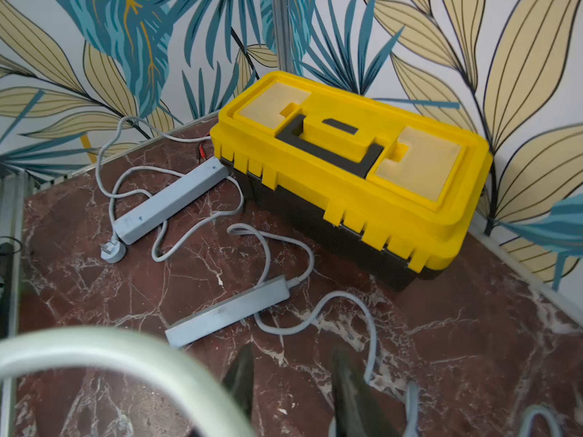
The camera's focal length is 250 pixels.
Q1. please estimate depth for the yellow toolbox @ <344, 169>
Give it in centimetres.
A1. 28.4

Q2. In this picture, how far from the camera is the spot at <73, 105>? Give it in centimetres.
A2. 55.7

Q3. What distance is the spot at <317, 92> from the camera at? Give it in centimetres.
A3. 36.9

Q4. Estimate the distance that separates the spot at <546, 411> and the yellow toolbox @ <344, 169>. Give it in centimetres.
A4. 35.8

Q5. How far away does the spot at <220, 117> sit from the point where this was shot? Give it in centimetres.
A5. 35.1

Q6. How distant is the spot at <317, 92> from the spot at <220, 117>? Give it in centimetres.
A6. 14.9

